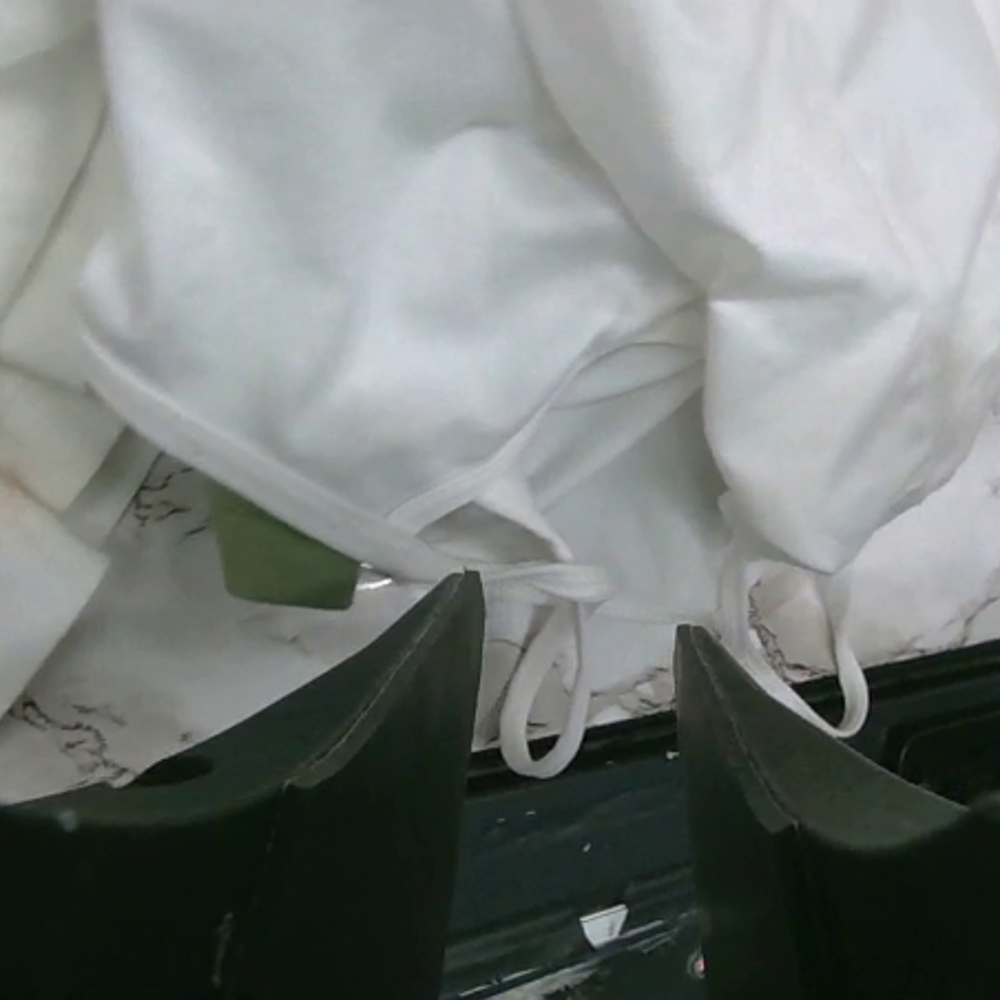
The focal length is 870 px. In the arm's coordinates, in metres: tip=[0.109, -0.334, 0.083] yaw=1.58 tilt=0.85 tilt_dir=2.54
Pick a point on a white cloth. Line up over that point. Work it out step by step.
White cloth: at (436, 253)
Spot straight below the gripper: (423, 567)
Error right in the picture ≈ -0.013 m
Error up in the picture ≈ 0.066 m
Picture right, in the arm's axes = (cos(yaw), sin(yaw)) = (cos(1.58), sin(1.58)) = (-0.009, 1.000)
Picture up, in the arm's axes = (-sin(yaw), cos(yaw)) = (-1.000, -0.009)
Move = error right · picture right + error up · picture up = -0.013 · (-0.009, 1.000) + 0.066 · (-1.000, -0.009) = (-0.066, -0.014) m
New position = tip + move = (0.109, -0.334) + (-0.066, -0.014) = (0.043, -0.348) m
Length of the move = √((-0.066)² + (-0.014)²) = 0.067 m
Lined up before moving (within 0.02 m)? 0.067 ≥ 0.02, so no
